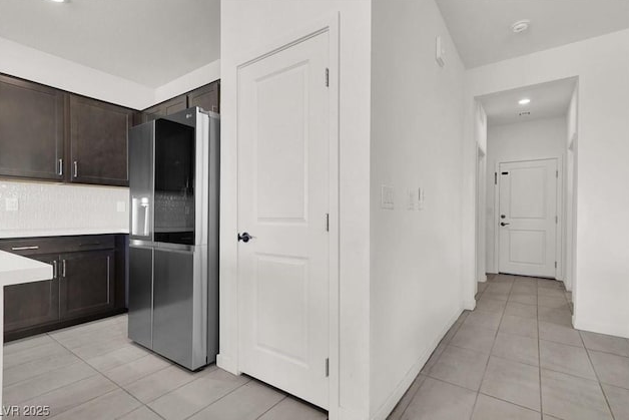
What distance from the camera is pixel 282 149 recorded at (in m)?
1.89

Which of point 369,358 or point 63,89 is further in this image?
point 63,89

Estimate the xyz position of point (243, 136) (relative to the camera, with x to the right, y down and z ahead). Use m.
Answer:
(-0.47, -0.49, 2.11)

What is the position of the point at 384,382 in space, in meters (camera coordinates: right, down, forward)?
(0.37, 0.91, 1.68)

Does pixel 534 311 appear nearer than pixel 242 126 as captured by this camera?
No

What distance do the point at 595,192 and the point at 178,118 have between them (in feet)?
12.3

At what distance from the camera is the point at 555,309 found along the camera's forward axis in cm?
361

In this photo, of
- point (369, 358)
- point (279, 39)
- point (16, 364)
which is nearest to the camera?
point (369, 358)

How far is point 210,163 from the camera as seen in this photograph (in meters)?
2.23

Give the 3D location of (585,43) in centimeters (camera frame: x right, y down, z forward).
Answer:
(259, -159, 303)

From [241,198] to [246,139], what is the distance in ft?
1.29

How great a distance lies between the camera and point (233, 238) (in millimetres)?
2155

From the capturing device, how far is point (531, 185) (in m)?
5.45

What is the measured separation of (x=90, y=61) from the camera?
349 centimetres

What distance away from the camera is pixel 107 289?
3.30 metres

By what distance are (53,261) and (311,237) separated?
2.71m

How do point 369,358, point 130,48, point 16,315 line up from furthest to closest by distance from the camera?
point 130,48 → point 16,315 → point 369,358

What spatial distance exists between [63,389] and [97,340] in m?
0.83

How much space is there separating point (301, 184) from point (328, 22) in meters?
0.87

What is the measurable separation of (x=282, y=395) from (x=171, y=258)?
1.20m

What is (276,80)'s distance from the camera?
1.93m

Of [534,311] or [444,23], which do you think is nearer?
[444,23]

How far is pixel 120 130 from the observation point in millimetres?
3745
